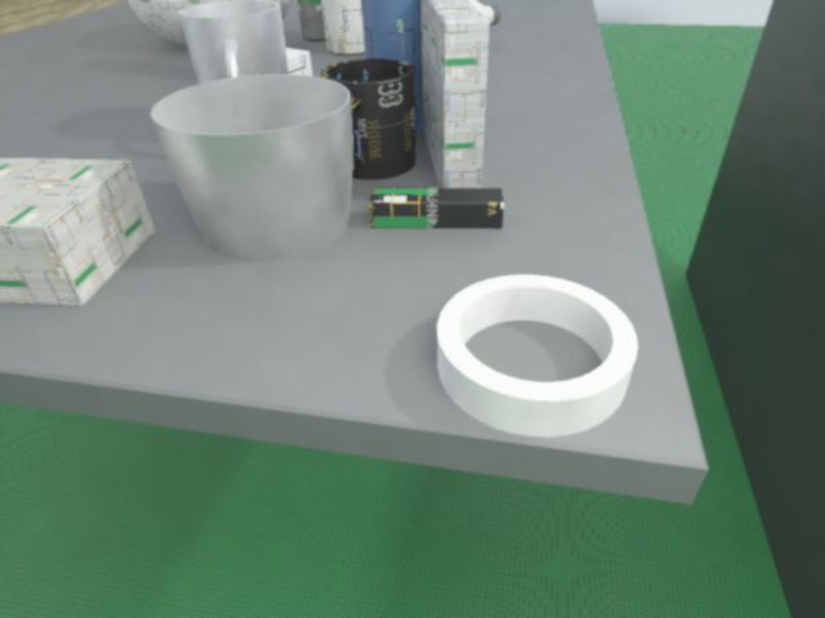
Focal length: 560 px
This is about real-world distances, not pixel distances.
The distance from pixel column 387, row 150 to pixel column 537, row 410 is 11.7 inches.
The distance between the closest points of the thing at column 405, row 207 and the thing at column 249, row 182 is 0.6 inches.
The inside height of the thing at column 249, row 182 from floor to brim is 3.4 inches.
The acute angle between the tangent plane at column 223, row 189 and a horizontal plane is 85°.
